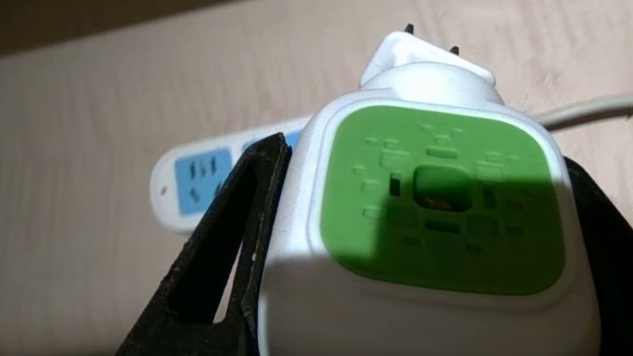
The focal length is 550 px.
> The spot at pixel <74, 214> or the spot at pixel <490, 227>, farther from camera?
spot at pixel <74, 214>
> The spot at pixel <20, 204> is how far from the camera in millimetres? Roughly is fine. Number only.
402
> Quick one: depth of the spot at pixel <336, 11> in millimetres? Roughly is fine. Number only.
376
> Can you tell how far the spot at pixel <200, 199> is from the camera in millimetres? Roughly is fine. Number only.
345
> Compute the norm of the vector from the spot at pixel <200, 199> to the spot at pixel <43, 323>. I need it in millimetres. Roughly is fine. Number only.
137
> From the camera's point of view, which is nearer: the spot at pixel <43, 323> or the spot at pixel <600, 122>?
spot at pixel <600, 122>
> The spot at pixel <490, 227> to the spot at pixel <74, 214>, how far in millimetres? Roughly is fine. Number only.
364
